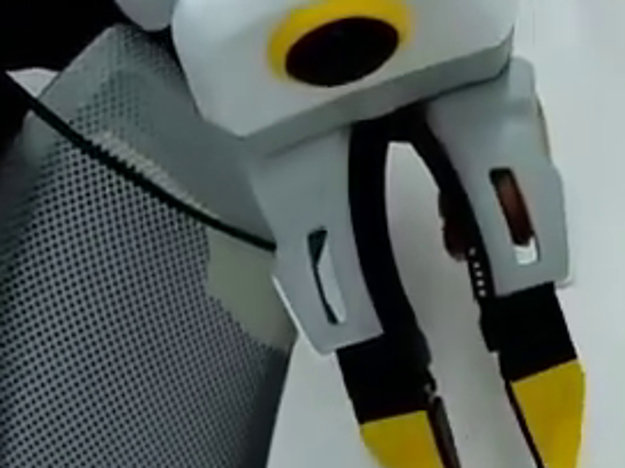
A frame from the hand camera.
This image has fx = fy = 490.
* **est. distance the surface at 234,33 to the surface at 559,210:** 9.3 cm.
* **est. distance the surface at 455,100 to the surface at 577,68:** 24.7 cm.
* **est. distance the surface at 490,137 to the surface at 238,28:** 7.5 cm.
